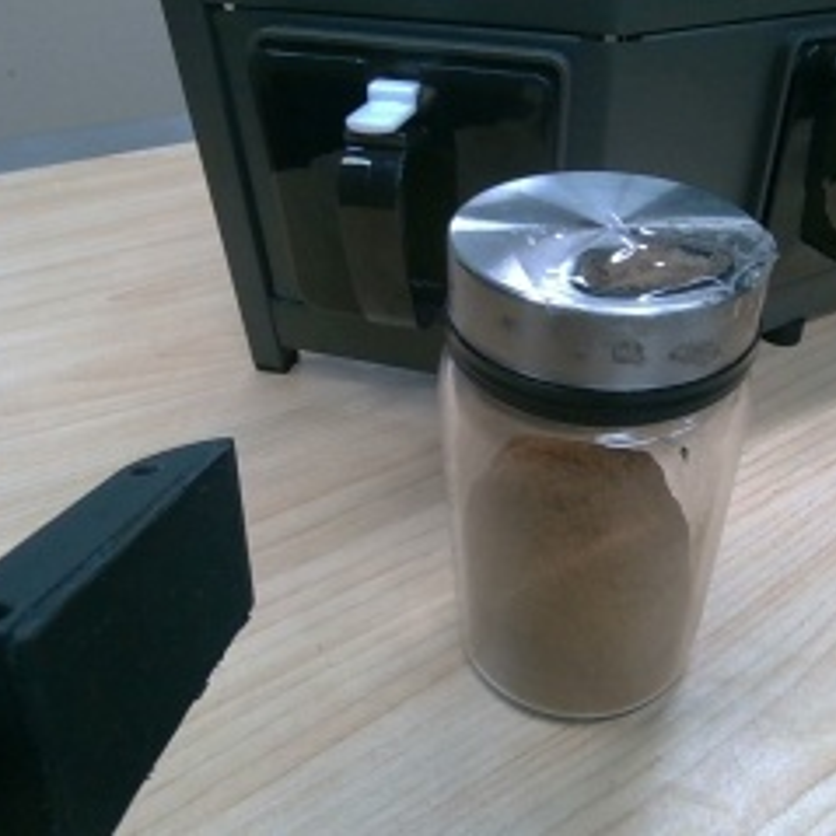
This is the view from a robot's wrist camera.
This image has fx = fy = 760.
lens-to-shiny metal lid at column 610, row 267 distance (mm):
118
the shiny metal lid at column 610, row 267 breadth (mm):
49
